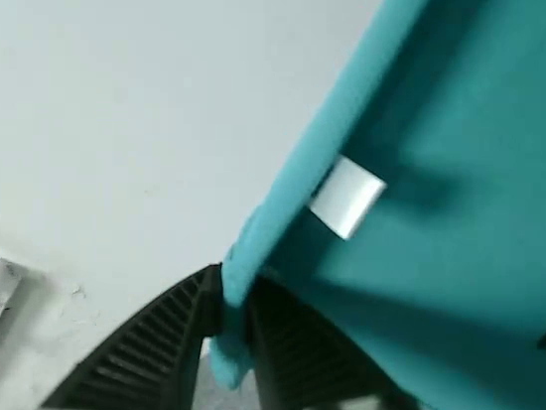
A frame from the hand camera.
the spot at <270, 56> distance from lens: 39.5 cm
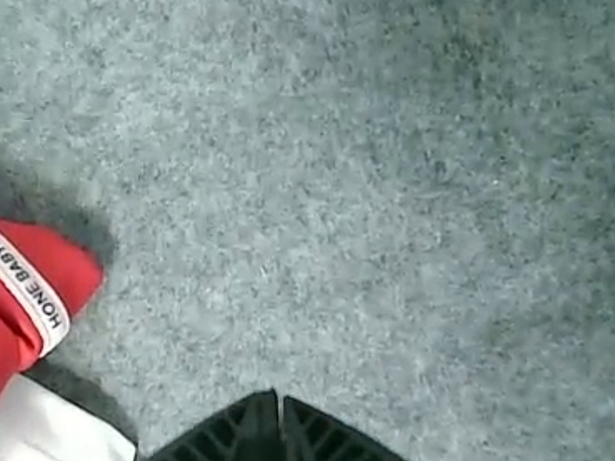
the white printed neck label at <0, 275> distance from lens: 19.6 cm
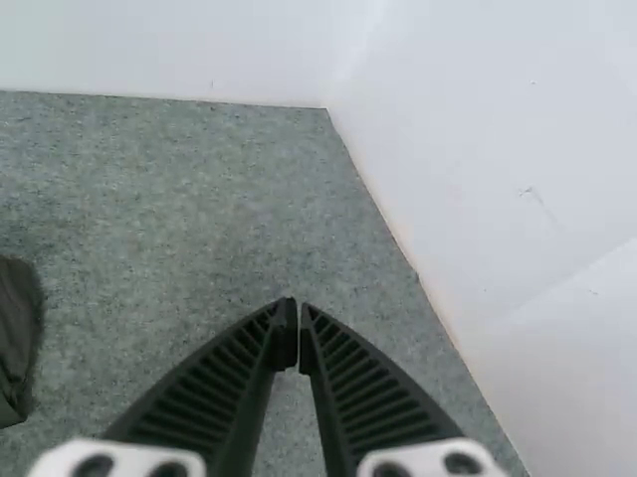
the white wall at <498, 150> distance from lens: 46.9 cm
